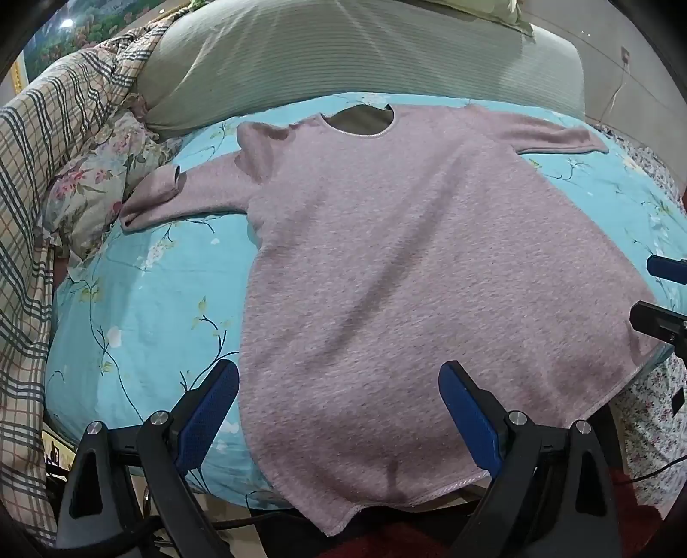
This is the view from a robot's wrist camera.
| camera range to the surface at x=185, y=105 (centimetres) | 46.7 |
| the surface at x=323, y=113 camera distance (centimetres) | 47.2 |
| depth at the surface at x=200, y=205 (centimetres) | 36.0 |
| distance camera to the surface at x=224, y=429 (centimetres) | 17.7 |
| depth order the surface at x=304, y=491 vs the surface at x=473, y=195 - farther | surface at x=473, y=195 |
